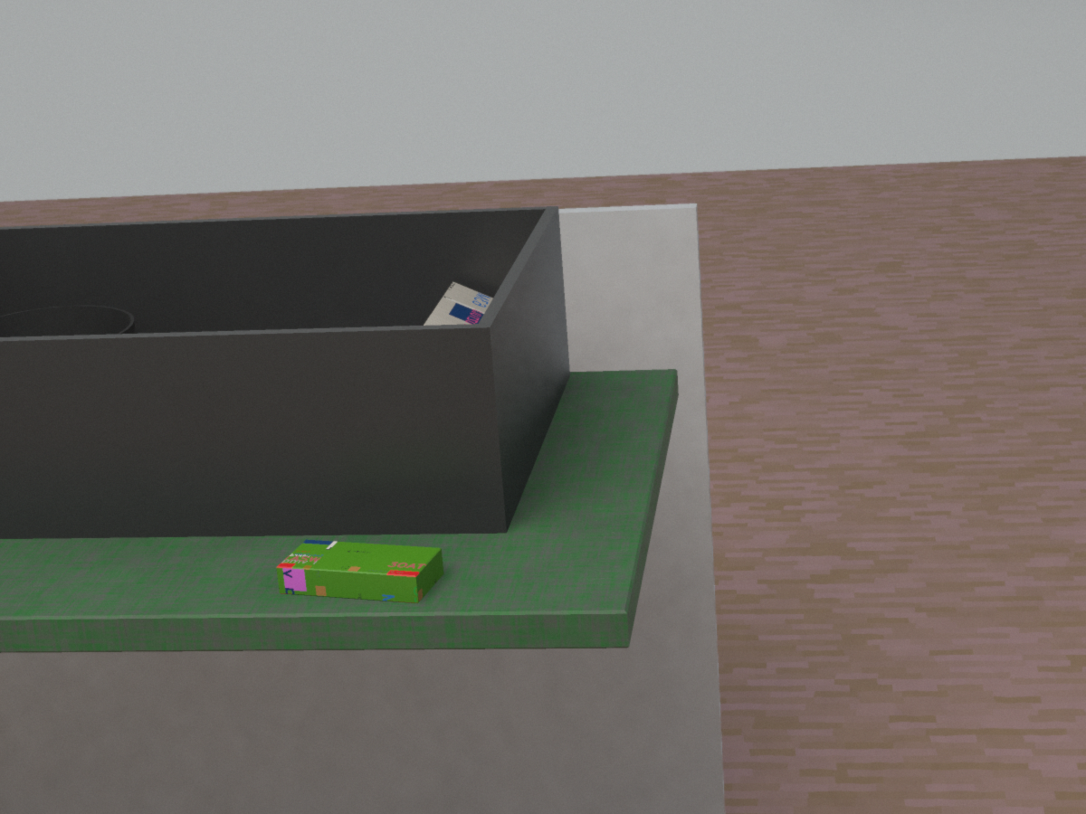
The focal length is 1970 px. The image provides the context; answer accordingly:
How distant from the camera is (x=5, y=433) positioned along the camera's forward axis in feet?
5.223

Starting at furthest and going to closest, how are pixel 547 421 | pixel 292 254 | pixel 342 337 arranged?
1. pixel 292 254
2. pixel 547 421
3. pixel 342 337

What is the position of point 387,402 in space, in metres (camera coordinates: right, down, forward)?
(-0.121, -0.003, 1.537)

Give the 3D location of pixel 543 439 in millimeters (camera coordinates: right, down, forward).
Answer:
(0, 29, 1757)

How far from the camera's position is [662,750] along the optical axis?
233.9 cm

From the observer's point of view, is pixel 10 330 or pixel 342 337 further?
pixel 10 330

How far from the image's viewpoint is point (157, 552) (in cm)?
157.4

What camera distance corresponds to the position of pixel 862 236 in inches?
206.82

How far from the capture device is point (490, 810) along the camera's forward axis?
7.862 ft

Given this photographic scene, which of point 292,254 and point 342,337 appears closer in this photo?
point 342,337

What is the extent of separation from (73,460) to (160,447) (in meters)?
0.075

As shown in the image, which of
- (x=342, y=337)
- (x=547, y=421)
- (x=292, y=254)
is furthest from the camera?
(x=292, y=254)

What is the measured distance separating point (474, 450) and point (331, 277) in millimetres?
442

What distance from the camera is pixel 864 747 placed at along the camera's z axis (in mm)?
2654

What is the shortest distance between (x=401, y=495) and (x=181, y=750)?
0.989m

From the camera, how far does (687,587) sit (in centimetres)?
226.6

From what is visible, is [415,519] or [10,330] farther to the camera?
[10,330]

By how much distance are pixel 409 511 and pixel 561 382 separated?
35.0cm

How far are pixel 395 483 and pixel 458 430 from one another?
69 mm

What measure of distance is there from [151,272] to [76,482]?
15.75 inches

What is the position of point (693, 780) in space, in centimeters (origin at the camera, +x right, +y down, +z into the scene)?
(17.9, 44.5, 234.7)

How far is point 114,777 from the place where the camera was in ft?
8.036

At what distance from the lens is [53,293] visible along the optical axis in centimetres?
196.9
